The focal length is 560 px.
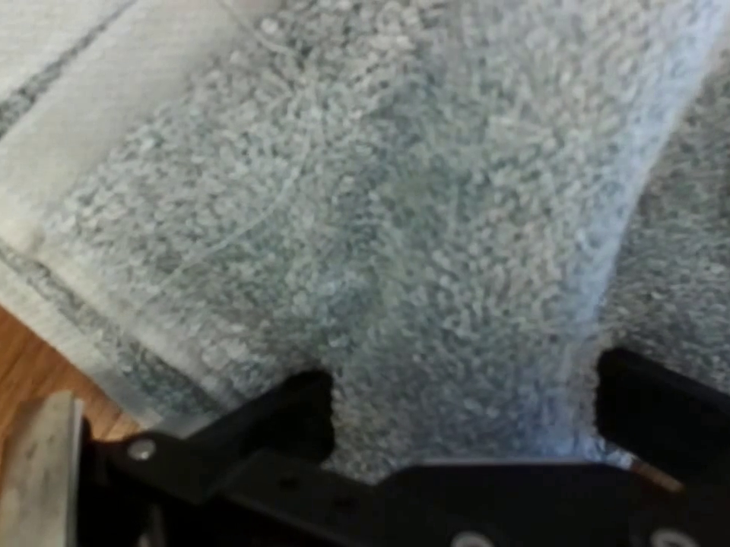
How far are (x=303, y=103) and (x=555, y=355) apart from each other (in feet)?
0.26

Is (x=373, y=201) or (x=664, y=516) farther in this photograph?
(x=373, y=201)

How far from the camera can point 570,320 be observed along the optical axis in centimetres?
12.5

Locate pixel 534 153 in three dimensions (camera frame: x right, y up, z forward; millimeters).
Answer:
(34, 24, 114)

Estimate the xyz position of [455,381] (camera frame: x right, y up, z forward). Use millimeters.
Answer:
(21, -25, 130)

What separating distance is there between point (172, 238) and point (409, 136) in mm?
56

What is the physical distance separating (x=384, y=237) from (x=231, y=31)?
54 millimetres

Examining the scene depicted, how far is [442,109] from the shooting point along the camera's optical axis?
116 mm

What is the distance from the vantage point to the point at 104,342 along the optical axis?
124 millimetres

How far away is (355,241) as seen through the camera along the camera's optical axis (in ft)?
0.42

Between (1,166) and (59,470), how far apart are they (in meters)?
0.07

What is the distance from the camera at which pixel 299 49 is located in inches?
4.57

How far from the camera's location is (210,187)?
11.9 cm

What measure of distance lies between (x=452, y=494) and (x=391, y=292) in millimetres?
53

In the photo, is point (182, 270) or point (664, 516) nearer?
point (664, 516)

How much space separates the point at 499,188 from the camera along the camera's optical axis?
0.382ft

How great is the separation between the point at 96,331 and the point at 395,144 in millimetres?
78

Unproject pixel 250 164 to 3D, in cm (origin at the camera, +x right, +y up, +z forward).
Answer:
(-2.4, 2.3, 11.9)

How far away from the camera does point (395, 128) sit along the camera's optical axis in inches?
4.73

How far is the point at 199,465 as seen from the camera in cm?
8.7
